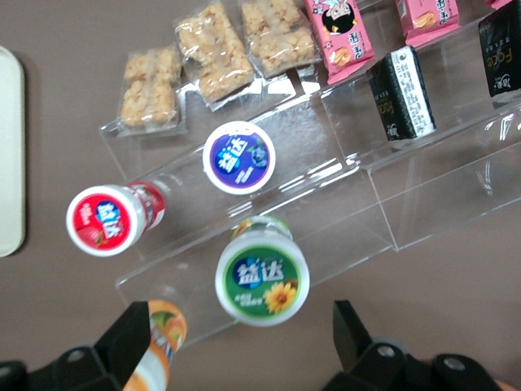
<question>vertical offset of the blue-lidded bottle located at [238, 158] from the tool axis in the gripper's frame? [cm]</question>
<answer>Up: 7 centimeters</answer>
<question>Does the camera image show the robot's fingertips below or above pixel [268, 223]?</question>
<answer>Below</answer>
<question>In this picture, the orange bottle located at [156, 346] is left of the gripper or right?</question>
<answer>Left</answer>
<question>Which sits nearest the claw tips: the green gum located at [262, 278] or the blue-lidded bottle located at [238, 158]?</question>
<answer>The green gum</answer>
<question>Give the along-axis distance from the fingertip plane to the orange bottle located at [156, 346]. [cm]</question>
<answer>5 centimeters</answer>
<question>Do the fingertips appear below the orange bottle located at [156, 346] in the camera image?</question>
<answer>No</answer>
